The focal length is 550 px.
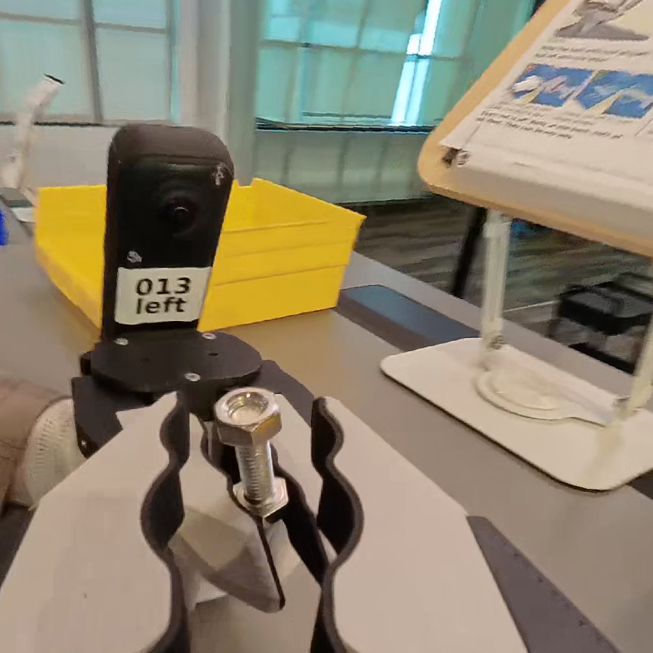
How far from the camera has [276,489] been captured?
0.522 feet

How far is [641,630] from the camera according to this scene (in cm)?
28.6

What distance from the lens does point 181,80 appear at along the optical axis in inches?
214.03

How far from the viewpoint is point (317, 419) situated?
0.12 meters

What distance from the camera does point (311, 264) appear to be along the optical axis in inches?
24.19

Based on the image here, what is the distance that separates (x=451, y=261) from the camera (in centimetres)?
522.7

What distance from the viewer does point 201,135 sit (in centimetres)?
21.7

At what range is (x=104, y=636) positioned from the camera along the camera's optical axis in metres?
0.06

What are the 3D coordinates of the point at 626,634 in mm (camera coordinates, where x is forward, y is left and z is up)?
(282, -155, -163)

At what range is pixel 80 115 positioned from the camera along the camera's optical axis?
16.540 feet

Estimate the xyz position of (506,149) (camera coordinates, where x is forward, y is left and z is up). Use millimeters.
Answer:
(496, -132, 126)

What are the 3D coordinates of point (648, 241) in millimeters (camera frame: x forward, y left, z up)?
(391, -192, 43)
